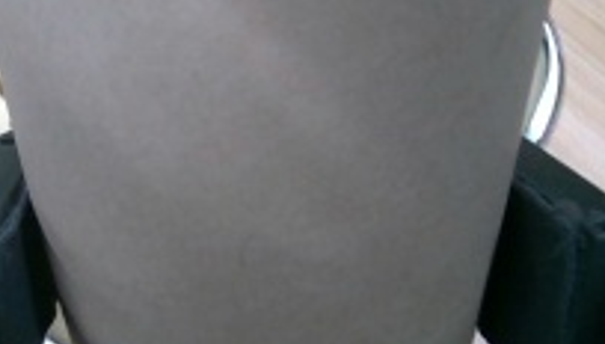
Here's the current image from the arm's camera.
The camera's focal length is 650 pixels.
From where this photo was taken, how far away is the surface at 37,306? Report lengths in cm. 7.8 cm.
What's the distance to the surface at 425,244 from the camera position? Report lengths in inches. 2.7 in.
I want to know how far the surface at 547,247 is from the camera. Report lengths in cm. 8.1 cm.
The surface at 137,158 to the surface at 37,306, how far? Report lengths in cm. 3.2 cm.
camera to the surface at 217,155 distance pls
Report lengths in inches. 2.3 in.
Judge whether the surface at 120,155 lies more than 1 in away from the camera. Yes.
